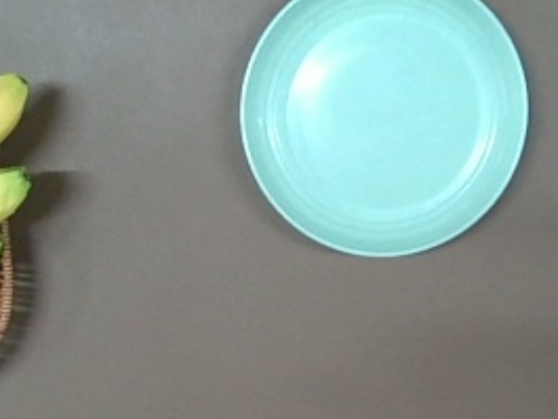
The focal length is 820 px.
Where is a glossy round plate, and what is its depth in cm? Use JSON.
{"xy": [386, 93], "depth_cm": 58.5}
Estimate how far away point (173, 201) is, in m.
0.611
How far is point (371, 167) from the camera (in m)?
0.595
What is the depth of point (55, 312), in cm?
63.3
